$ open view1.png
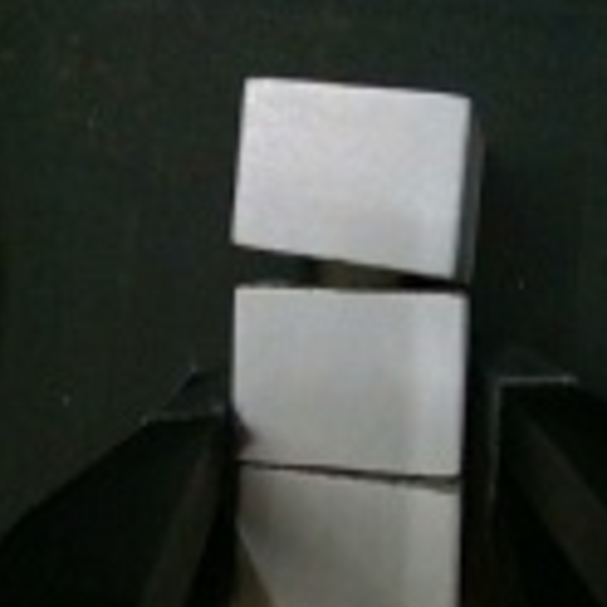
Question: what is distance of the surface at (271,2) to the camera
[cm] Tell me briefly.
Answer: Somewhere near 17.4 centimetres.

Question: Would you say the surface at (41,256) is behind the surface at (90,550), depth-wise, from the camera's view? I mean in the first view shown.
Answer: yep

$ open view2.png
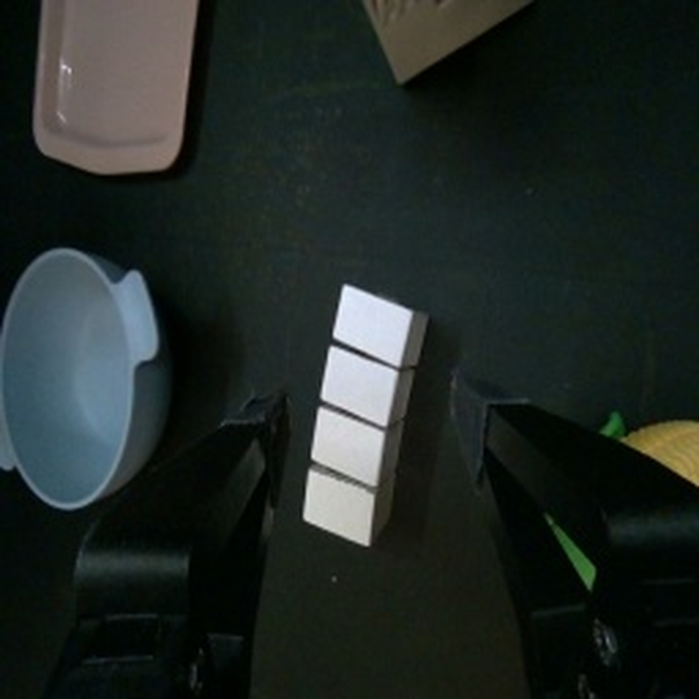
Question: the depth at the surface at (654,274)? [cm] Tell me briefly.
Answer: Around 20.4 centimetres.

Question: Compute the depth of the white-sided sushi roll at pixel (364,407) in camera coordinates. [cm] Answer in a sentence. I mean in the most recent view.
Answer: I'd say 22.8 centimetres.

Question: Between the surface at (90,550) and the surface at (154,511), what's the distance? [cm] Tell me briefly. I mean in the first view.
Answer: Close to 1.0 centimetres.

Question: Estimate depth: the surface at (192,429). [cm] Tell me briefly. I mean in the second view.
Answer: 31.9 centimetres or so.

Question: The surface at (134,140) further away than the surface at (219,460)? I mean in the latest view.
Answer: yep

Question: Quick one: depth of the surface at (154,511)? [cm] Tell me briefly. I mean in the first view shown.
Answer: Maybe 9.0 centimetres.

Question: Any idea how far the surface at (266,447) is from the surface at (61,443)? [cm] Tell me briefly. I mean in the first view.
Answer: Around 8.5 centimetres.

